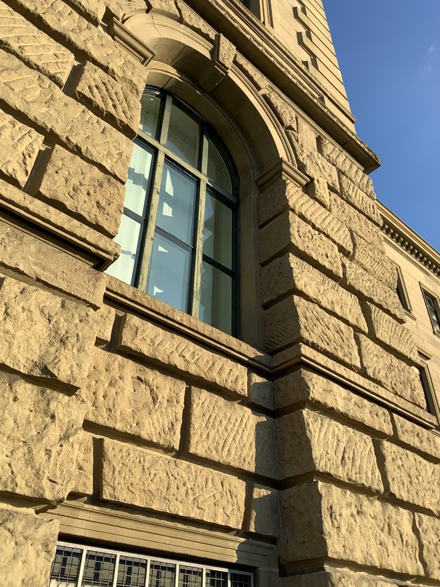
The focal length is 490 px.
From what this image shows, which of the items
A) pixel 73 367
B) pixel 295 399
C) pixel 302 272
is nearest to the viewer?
pixel 73 367

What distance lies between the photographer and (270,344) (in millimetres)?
3939

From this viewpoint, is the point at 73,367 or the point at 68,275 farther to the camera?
the point at 68,275

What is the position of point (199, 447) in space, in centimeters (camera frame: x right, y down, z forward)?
(-12, 99, 304)

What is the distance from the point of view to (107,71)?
3703 mm

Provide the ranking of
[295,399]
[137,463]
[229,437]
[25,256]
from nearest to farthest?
[25,256], [137,463], [229,437], [295,399]

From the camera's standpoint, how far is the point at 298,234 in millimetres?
4660

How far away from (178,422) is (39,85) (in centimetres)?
228

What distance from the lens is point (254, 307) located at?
4.35 meters

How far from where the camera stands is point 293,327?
3832mm

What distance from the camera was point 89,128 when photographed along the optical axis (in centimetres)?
322

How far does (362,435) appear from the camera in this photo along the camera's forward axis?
3773mm

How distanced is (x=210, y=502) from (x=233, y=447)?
42cm

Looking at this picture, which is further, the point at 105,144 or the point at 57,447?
the point at 105,144

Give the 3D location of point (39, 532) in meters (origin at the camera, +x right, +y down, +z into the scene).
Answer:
(-0.68, 0.92, 1.85)

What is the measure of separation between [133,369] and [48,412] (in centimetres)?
90

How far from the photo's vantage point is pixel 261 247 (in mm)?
4668

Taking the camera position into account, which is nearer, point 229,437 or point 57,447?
point 57,447

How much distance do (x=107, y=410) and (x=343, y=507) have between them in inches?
66.0

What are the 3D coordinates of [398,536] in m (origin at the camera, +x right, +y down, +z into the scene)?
(1.24, 1.72, 3.36)

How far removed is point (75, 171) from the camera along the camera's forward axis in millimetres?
2930

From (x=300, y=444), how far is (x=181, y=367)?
3.25 ft

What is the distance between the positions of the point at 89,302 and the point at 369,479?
2405 millimetres
